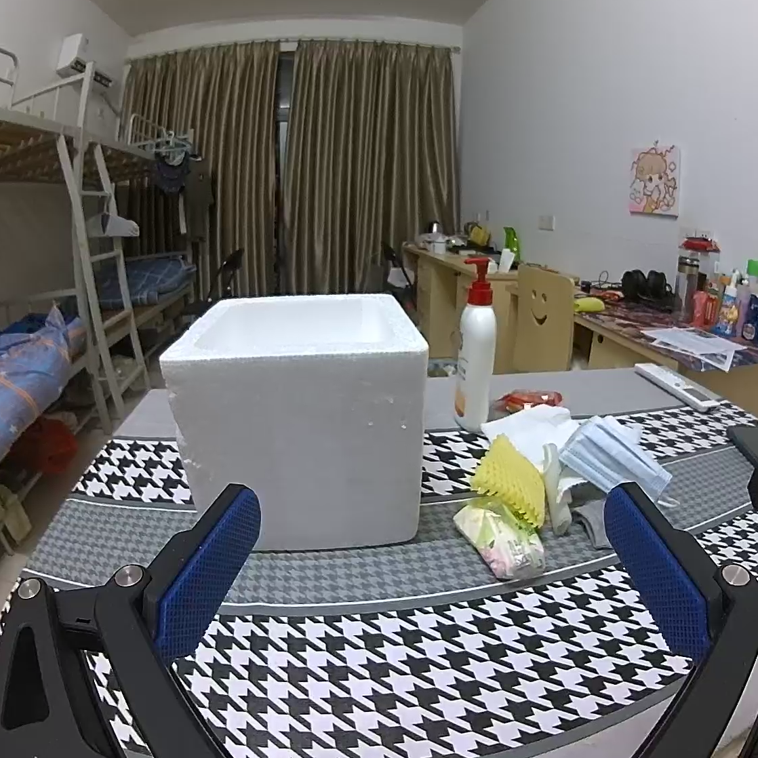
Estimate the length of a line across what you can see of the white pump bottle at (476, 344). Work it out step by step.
Physical size ≈ 19.8 cm
Edges: (470, 430), (483, 258)
Apparent size = √((483 − 470)² + (430 − 258)²) = 172 px
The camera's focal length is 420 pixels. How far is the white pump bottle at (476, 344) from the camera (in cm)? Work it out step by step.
Depth = focal length × physical size / apparent size = 420 × 19.8 / 172 = 48.3 cm
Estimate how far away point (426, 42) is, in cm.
322.8
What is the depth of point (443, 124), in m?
3.558
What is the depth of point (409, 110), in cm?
343.3
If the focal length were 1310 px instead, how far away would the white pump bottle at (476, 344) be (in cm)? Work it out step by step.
Depth = focal length × physical size / apparent size = 1310 × 19.8 / 172 = 150.8 cm
